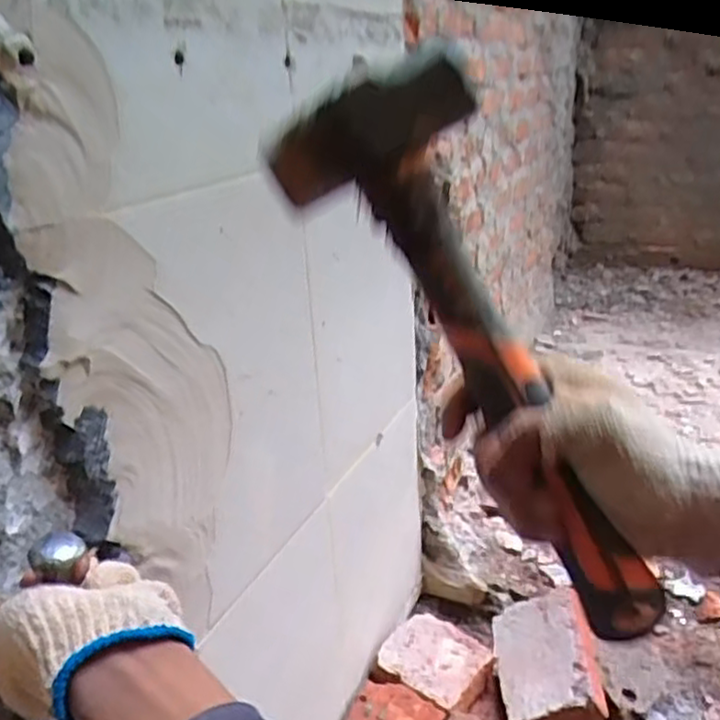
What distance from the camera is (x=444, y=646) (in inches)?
34.49

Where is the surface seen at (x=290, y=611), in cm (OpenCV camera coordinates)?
(-7.1, 25.7, 72.3)

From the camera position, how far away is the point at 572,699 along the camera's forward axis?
2.526 ft

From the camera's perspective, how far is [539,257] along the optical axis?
6.798 feet

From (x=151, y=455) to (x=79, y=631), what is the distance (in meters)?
0.169

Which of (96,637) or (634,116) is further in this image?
(634,116)

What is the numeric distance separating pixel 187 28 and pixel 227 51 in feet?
0.133

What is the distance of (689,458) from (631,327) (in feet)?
6.110

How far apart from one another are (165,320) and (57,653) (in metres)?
0.222

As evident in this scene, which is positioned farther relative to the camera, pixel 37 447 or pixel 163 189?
pixel 163 189

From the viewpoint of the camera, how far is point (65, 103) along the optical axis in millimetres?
374

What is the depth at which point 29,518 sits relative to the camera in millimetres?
408

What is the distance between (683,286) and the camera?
235.5 centimetres

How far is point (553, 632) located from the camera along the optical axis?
0.870 m

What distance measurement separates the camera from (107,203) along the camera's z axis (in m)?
0.408

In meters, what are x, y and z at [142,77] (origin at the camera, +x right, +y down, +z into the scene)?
(-0.133, -0.173, 0.433)

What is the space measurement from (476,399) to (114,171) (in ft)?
0.816

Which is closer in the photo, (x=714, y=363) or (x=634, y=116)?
(x=714, y=363)

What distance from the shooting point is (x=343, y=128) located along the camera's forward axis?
0.323 meters

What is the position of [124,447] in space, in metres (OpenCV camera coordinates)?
(-0.150, 0.056, 0.451)

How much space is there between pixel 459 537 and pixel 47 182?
31.83 inches

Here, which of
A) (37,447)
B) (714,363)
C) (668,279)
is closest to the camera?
(37,447)

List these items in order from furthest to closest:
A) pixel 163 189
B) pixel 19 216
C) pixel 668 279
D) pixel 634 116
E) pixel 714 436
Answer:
1. pixel 668 279
2. pixel 634 116
3. pixel 714 436
4. pixel 163 189
5. pixel 19 216
